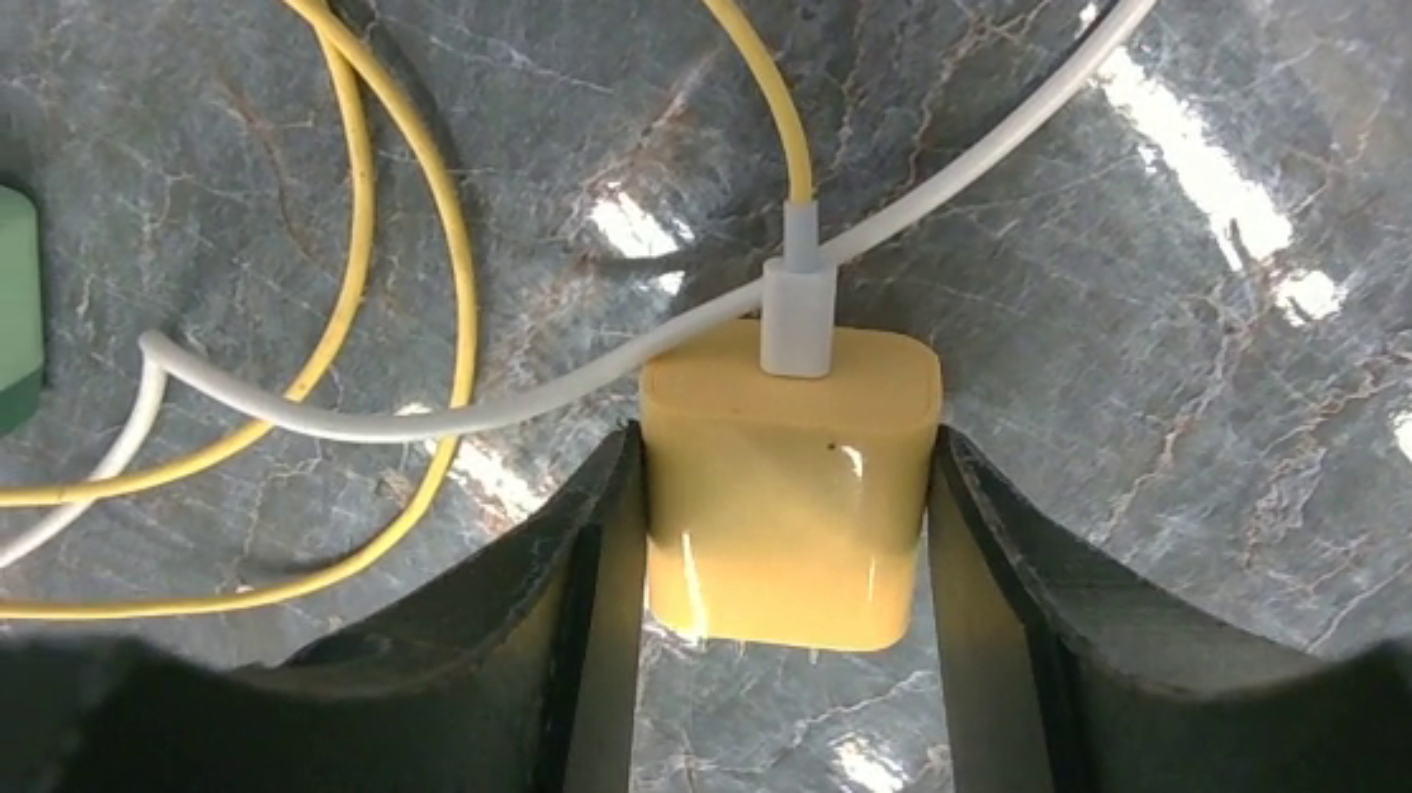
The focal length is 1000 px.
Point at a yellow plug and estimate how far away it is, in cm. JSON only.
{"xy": [787, 480], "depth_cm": 13.3}
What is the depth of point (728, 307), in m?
0.149
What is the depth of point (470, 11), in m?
0.139
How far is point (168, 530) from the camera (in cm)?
19.3
